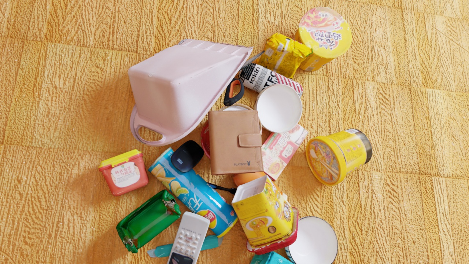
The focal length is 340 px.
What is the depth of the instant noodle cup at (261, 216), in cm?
70.0
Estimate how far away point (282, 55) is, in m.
0.799
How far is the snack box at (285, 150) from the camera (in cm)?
81.5
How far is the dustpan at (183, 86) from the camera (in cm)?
75.0
